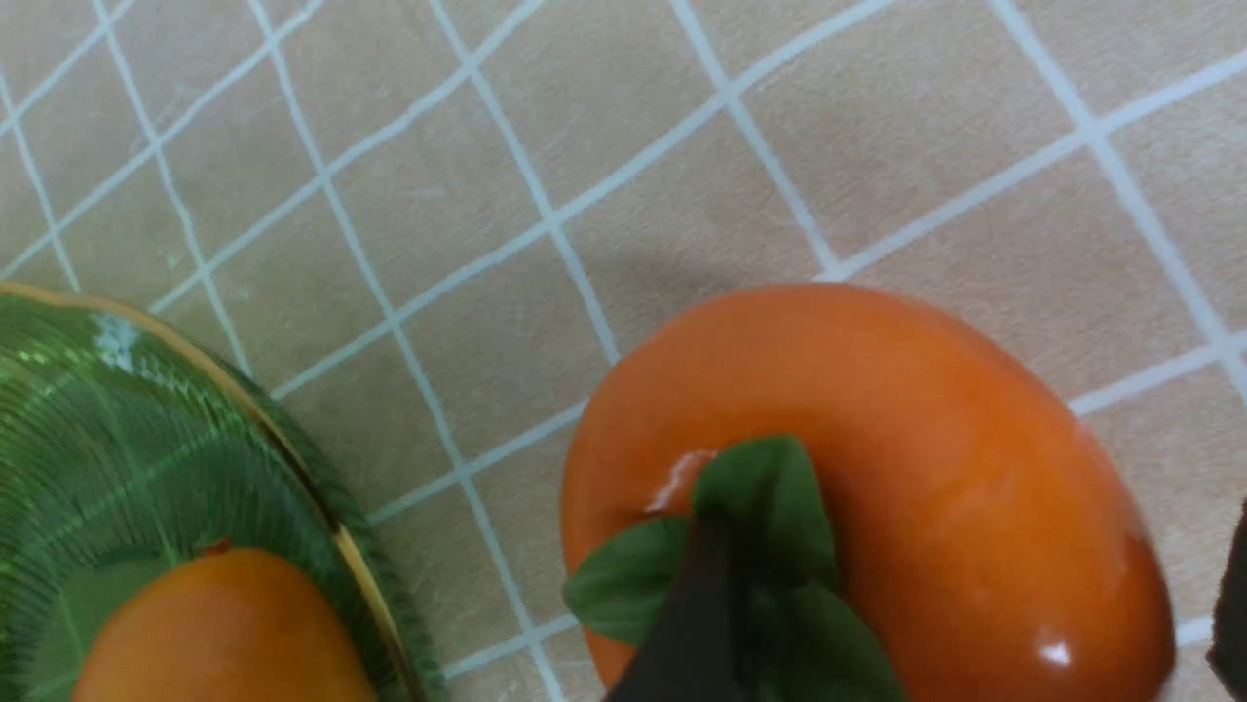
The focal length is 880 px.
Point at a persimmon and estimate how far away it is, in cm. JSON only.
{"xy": [1006, 591], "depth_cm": 9.8}
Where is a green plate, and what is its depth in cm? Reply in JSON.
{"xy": [158, 461], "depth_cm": 22.5}
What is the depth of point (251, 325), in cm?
22.5
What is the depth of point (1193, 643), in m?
0.142
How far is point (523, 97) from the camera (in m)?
0.190
